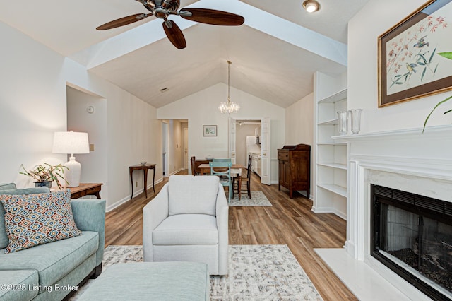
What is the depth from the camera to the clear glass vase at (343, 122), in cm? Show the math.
Edges: (342, 110), (343, 134)
True size across the line of sight ≈ 25.7 cm
Size in the image = √((343 − 342)² + (134 − 110)²) = 24 px
Focal length ≈ 230 px
Distance from the camera = focal length × true size / size in the image = 230 × 25.7 / 24 = 246.3 cm
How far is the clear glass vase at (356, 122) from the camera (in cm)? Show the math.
Edges: (355, 109), (357, 133)
True size across the line of sight ≈ 25.5 cm
Size in the image = √((357 − 355)² + (133 − 109)²) = 24 px
Distance from the camera = focal length × true size / size in the image = 230 × 25.5 / 24 = 244.4 cm
